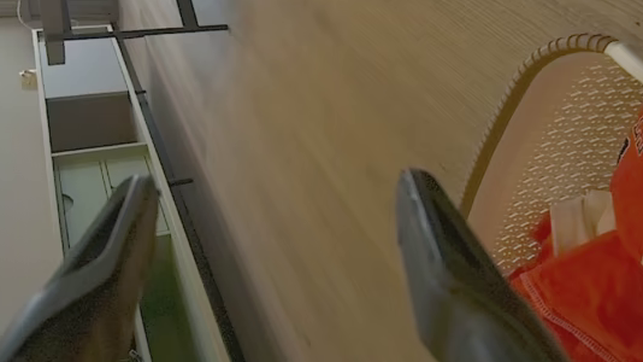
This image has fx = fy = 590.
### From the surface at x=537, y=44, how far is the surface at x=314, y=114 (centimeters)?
57.2 cm

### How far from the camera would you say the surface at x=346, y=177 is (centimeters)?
104.0 cm

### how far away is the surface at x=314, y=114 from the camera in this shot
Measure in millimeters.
1120 mm

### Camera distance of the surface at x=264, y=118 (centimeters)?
138.0 cm

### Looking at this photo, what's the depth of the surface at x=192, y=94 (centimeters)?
197.7 cm

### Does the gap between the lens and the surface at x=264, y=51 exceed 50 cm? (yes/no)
yes

